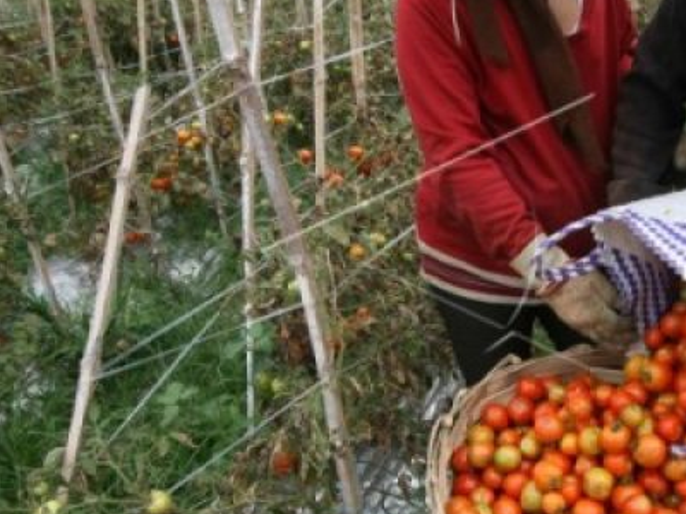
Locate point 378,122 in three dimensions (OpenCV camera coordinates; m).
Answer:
(0.16, -0.58, 3.37)

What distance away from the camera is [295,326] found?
2269 millimetres

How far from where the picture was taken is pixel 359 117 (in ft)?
11.2

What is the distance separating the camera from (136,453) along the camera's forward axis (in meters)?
1.93

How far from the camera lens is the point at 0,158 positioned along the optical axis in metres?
3.29

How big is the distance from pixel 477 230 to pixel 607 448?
1.66ft

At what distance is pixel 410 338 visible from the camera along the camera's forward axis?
2.06 m

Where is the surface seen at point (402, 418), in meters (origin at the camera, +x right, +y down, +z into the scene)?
(0.16, 0.43, 2.08)

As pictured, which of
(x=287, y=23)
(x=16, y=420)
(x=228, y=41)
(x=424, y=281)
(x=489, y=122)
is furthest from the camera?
(x=287, y=23)

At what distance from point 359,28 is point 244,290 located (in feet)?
5.30

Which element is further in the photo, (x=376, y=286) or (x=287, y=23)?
(x=287, y=23)

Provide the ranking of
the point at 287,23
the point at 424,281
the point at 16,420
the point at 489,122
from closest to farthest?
the point at 489,122 → the point at 424,281 → the point at 16,420 → the point at 287,23

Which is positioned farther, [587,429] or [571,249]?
[571,249]

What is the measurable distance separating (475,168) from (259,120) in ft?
1.43

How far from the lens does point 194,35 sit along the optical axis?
6171mm

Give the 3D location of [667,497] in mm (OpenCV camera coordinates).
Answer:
(620, 459, 1431)

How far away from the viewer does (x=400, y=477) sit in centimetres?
204

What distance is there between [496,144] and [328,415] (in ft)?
2.27

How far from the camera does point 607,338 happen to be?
1.60 metres

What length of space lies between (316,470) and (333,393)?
206 millimetres

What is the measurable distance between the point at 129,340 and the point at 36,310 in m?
0.49

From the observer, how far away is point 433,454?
1517 mm

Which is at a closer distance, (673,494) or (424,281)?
(673,494)
